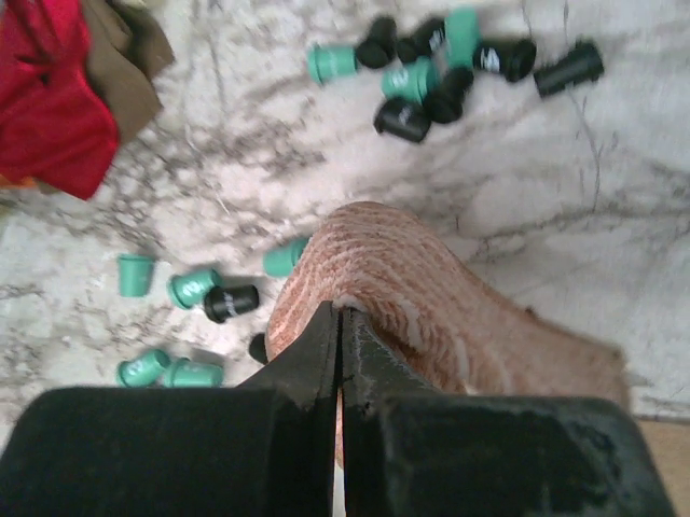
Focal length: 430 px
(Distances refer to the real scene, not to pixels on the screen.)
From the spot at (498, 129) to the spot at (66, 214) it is 51.2 centimeters.
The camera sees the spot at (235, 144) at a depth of 44.7 centimeters.
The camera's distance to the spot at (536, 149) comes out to 33.2 centimeters.
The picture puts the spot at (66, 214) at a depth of 52.6 centimeters.
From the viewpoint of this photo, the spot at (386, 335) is 13.5 centimeters away.
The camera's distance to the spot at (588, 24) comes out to 33.8 centimeters.
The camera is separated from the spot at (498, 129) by 34.6 centimeters.
